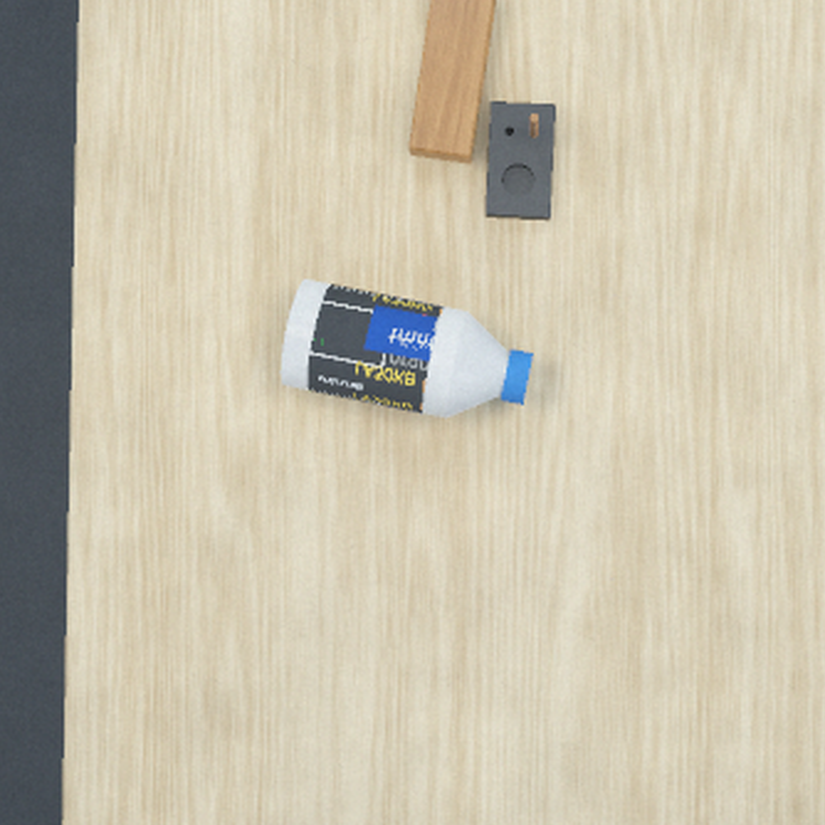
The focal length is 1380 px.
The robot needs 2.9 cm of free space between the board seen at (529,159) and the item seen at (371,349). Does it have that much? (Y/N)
Y
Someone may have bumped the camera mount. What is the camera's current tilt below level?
85 deg
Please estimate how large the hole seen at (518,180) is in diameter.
1.9 cm
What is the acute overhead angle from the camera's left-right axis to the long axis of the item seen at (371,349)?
11 deg
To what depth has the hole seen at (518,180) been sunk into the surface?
0.8 cm
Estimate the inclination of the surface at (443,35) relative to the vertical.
90 deg
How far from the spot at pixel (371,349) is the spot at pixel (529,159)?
15.2 cm
